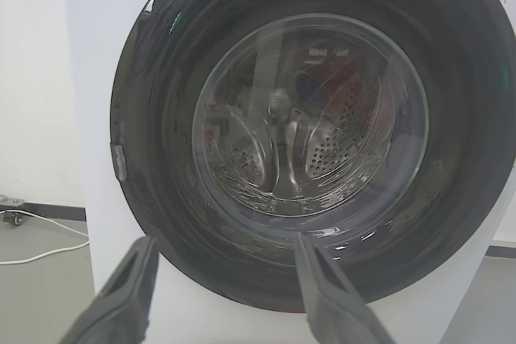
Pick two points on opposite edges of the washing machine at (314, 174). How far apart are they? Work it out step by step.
Actual size ≈ 55.5 cm
Edges: (84, 174), (511, 174)
Size in the image = 511 - 84 = 427 px
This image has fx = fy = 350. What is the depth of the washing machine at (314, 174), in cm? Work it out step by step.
Distance = focal length × actual size / size in the image = 350 × 55.5 / 427 = 45.5 cm
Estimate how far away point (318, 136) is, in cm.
48.9
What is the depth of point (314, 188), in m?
0.529
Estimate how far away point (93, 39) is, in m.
0.400
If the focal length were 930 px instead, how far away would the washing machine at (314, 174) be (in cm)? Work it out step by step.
Distance = focal length × actual size / size in the image = 930 × 55.5 / 427 = 120.9 cm
